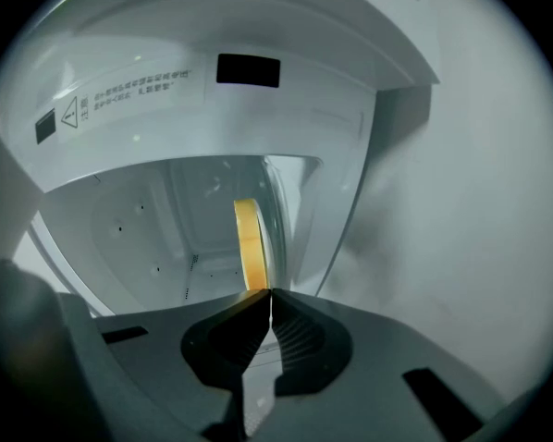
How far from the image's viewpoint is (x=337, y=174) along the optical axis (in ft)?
0.228

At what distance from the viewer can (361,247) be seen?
3.90 inches

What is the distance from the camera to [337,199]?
79mm

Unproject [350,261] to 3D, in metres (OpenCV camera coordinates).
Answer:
(0.064, 0.035, 0.110)

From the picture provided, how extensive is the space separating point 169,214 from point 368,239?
0.349m

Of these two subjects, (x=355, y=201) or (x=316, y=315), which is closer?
(x=316, y=315)

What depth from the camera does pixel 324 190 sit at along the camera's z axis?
7.3 cm

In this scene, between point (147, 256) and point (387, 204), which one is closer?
point (387, 204)

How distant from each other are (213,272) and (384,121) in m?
0.409

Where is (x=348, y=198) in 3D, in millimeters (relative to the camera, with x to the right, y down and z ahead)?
(44, -14, 80)

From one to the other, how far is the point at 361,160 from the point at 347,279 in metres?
0.101

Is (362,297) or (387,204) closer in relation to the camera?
(387,204)

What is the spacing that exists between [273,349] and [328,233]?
0.783ft

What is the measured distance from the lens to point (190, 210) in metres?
0.303

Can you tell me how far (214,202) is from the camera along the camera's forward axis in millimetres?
307

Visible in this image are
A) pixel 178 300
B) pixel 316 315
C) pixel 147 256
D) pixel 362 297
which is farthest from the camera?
pixel 178 300

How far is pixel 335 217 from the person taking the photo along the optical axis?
8.6cm

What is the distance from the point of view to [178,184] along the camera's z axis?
0.267 metres

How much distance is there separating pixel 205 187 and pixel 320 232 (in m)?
0.281

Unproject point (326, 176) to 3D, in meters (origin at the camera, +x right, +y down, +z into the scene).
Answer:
(0.026, -0.023, 0.069)

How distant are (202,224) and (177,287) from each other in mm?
161

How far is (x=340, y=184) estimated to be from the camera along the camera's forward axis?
0.074m

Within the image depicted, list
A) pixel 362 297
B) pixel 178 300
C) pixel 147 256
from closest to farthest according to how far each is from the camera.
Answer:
1. pixel 362 297
2. pixel 147 256
3. pixel 178 300
